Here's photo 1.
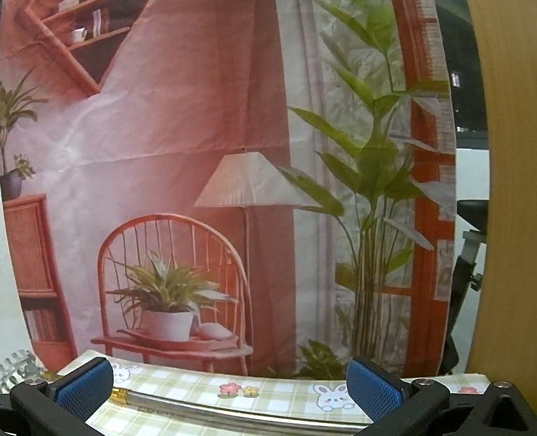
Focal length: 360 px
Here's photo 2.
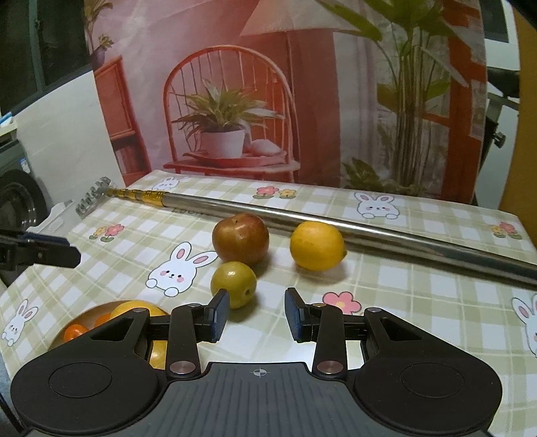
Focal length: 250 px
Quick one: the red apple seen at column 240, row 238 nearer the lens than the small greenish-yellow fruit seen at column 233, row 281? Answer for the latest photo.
nope
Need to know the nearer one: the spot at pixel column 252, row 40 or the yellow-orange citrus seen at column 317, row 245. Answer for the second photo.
the yellow-orange citrus seen at column 317, row 245
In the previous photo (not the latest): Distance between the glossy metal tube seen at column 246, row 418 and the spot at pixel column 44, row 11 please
117.0 cm
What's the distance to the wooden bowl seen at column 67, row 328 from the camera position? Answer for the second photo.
21.4 cm
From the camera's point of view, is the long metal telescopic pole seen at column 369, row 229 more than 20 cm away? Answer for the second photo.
yep
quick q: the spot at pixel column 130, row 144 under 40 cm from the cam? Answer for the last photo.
nope
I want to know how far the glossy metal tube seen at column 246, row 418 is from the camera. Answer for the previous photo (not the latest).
50.3 cm
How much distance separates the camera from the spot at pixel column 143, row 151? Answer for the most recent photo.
80.6 cm
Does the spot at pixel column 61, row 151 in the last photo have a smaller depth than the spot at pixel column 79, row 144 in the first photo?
nope
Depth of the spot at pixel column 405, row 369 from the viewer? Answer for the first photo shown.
80.5 cm
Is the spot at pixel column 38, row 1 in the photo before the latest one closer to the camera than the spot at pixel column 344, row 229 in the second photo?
nope
